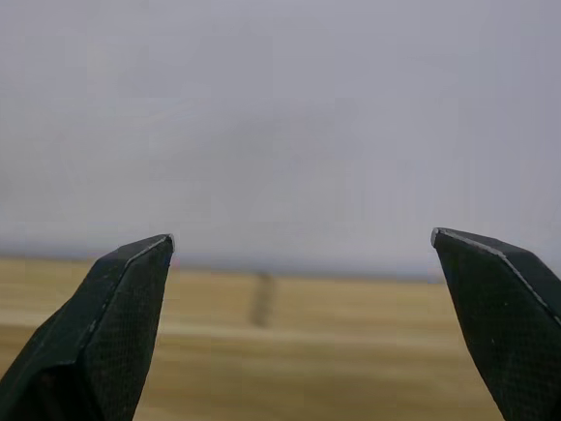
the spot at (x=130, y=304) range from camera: 7 centimetres
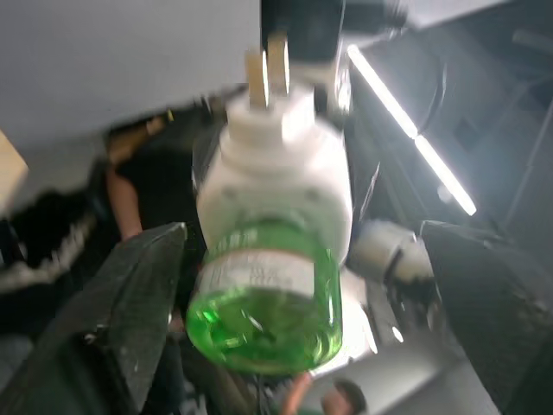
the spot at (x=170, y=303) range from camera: 9 centimetres
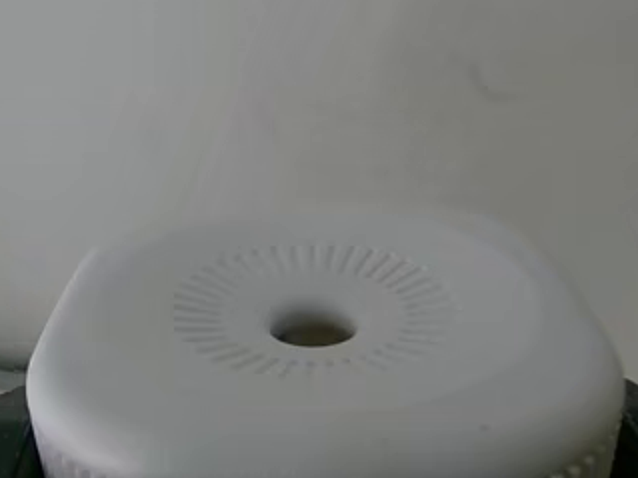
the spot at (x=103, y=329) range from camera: 8 centimetres
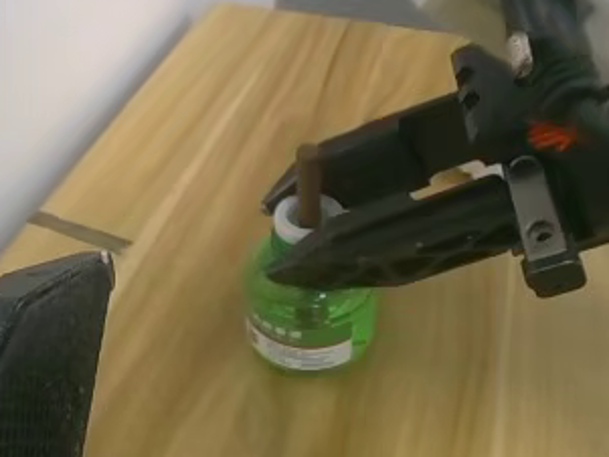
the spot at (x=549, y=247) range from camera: 17 centimetres
